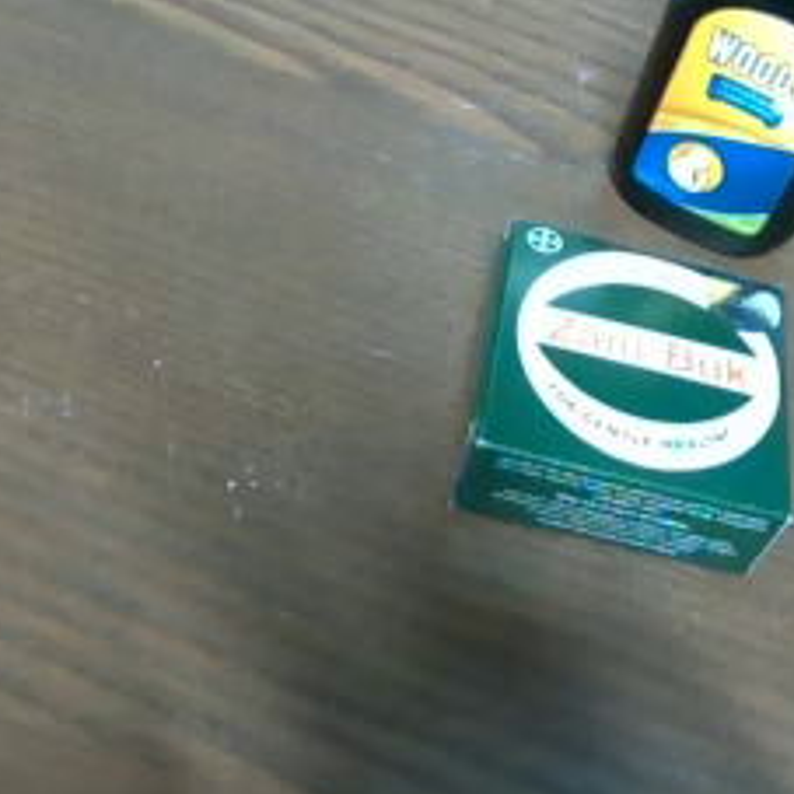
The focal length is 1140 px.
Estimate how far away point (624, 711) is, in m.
0.218
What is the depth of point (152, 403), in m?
0.235
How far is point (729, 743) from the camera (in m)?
0.218
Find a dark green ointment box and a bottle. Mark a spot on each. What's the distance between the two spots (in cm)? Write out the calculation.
Dark green ointment box: pixel (631, 410), depth: about 22.5 cm
Bottle: pixel (771, 68), depth: about 24.9 cm
Difference across the image: about 8.4 cm
Depth difference = 24.9 - 22.5 = 2.4 cm
Total distance = sqrt(difference across the image^2 + depth difference^2) = sqrt(8.4^2 + 2.4^2) = 8.7 cm
